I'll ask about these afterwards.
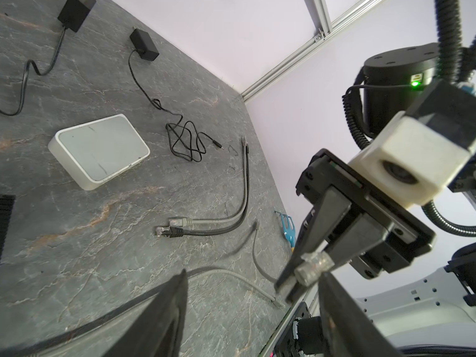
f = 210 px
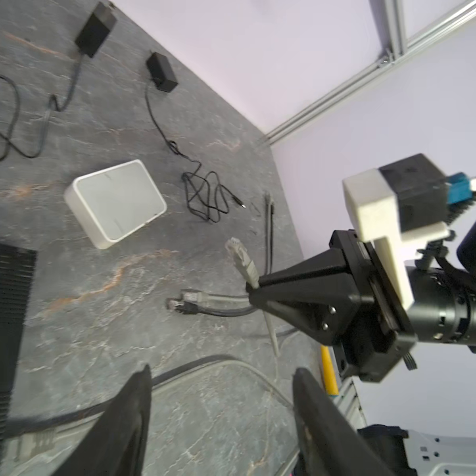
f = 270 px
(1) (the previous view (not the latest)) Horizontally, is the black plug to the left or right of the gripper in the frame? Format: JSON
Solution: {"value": "left"}
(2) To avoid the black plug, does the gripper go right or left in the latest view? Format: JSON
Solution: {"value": "right"}
